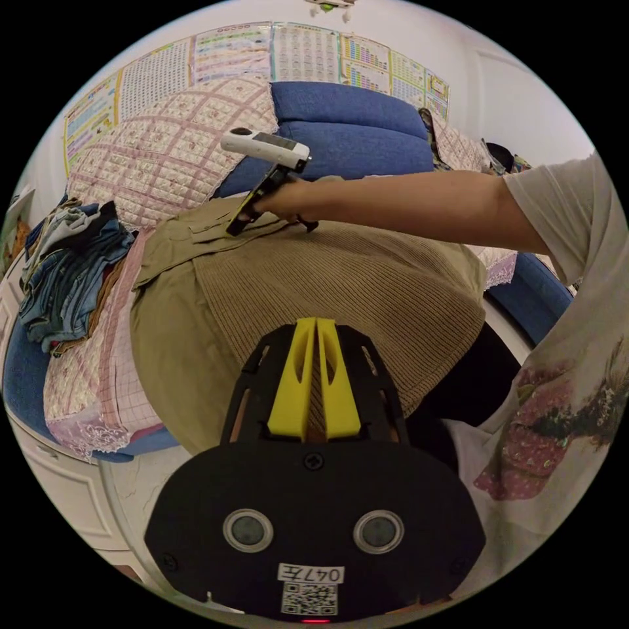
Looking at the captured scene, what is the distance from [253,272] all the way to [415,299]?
0.352 metres

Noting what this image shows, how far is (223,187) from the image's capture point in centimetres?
73.5

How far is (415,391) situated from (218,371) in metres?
0.299

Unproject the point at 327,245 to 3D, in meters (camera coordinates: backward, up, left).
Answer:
(-0.478, 0.206, -0.026)

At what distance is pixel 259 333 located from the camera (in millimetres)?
297

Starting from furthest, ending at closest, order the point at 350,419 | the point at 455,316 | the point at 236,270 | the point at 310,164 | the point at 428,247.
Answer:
the point at 310,164 → the point at 428,247 → the point at 236,270 → the point at 455,316 → the point at 350,419

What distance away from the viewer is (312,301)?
1.162 ft

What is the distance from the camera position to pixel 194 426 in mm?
201

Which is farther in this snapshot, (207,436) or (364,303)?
(364,303)

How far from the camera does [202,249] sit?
1.500ft

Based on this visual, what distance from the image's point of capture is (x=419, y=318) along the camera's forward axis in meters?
0.321

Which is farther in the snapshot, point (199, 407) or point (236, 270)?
point (236, 270)

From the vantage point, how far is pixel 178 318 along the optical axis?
1.027 ft

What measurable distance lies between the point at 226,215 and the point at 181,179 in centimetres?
39.5

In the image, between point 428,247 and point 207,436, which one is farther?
point 428,247

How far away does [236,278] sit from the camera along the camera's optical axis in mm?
377

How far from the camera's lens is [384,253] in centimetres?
45.3

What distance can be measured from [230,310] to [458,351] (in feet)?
1.384

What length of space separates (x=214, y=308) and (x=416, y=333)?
373 millimetres

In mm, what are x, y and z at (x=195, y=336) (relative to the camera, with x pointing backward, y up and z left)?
(-291, -28, 222)

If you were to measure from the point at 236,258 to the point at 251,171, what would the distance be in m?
0.729

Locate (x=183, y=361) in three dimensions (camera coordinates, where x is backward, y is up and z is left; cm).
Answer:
(-26.3, -6.9, 23.2)

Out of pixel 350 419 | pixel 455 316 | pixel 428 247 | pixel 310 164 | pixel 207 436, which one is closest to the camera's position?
pixel 350 419
